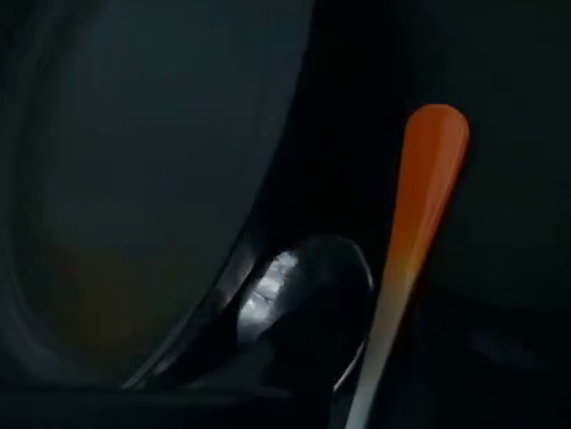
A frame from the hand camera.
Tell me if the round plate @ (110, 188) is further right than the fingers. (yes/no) No.
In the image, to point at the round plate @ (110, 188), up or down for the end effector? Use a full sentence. It has to go up to point at the round plate @ (110, 188).
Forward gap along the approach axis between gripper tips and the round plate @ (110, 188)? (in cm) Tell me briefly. Approximately 8.2 cm.
